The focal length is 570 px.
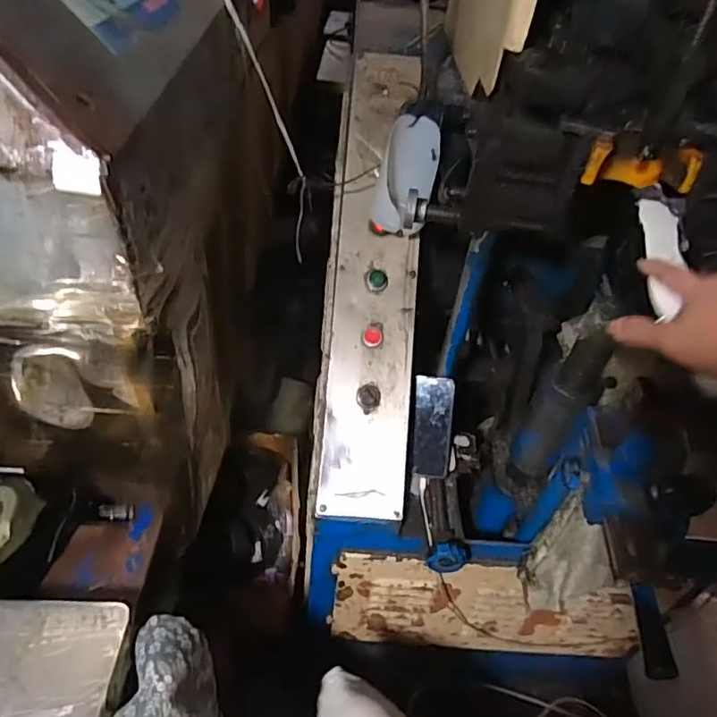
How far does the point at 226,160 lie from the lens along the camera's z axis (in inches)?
30.43

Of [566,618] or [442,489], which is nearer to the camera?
[442,489]

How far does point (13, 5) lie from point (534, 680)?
138.1cm

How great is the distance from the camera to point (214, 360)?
2.477 ft

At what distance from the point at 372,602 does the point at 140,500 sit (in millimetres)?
447

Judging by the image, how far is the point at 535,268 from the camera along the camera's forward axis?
3.451 feet

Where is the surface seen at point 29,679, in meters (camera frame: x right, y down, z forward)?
(-0.303, 0.294, 0.526)

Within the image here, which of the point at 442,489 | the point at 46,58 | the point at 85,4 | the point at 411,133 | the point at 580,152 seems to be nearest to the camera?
the point at 46,58

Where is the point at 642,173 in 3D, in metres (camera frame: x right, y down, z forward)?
(0.341, -0.222, 0.687)

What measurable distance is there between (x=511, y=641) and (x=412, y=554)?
363mm

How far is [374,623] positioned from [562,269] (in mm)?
725

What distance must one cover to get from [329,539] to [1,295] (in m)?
0.560

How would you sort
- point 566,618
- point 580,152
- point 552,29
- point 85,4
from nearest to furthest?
point 85,4
point 580,152
point 552,29
point 566,618

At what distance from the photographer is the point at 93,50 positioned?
1.480 feet

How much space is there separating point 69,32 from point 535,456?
74.5 centimetres

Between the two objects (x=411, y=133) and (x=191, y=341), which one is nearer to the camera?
(x=191, y=341)

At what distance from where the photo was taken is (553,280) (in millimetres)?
1023

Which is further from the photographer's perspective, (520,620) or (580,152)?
(520,620)

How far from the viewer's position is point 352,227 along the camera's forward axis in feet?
2.929

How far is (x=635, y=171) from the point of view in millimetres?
691

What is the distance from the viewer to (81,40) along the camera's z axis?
1.457ft

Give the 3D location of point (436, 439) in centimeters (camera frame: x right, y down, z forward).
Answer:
(12.4, 12.9, 91.0)

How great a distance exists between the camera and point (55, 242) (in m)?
0.438
